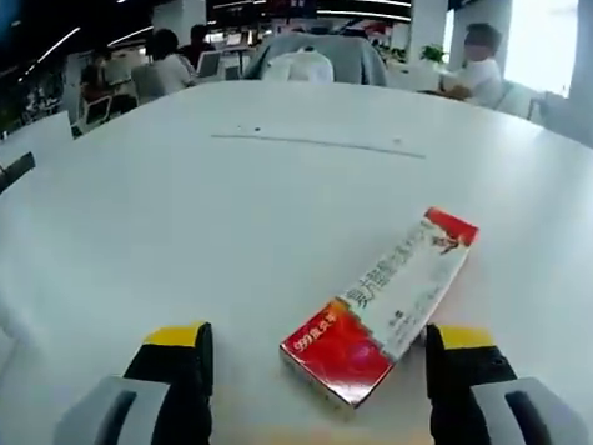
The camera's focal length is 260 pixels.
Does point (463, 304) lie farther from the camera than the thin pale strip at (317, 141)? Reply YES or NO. NO
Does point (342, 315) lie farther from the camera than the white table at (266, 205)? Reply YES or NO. NO
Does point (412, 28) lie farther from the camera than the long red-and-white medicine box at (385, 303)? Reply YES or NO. YES
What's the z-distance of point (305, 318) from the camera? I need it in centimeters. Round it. Approx. 14 cm
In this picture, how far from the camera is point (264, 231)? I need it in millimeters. Approx. 193 mm
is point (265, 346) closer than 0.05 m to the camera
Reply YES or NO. NO
